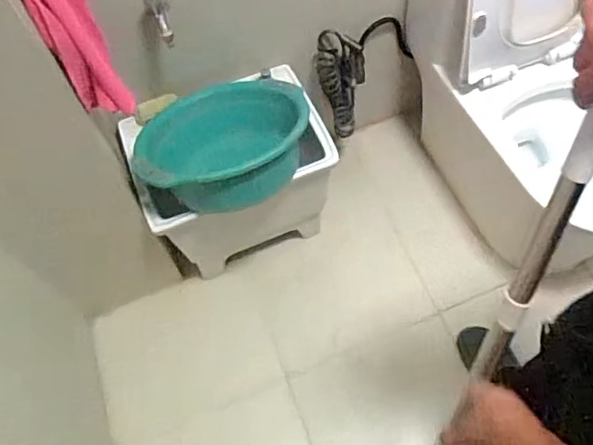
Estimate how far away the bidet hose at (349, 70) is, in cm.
143.7
